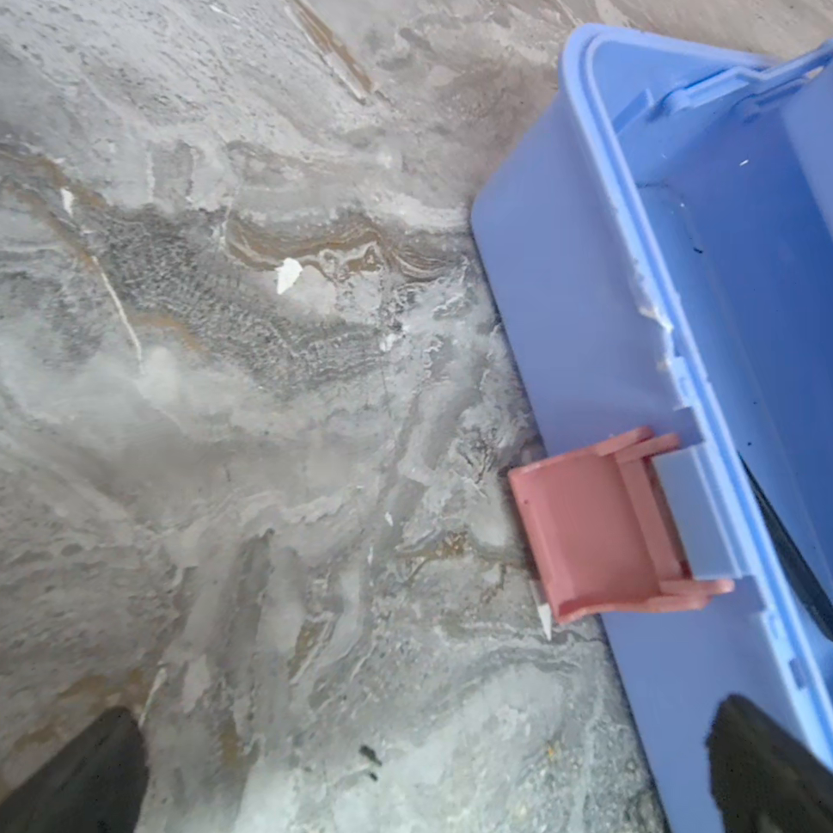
From the tips of the fingers, how far forward along the approach axis is the pink latch, in centimetres? Roughly is fine.
Answer:
9 cm
The pink latch right of the gripper?
Answer:
yep
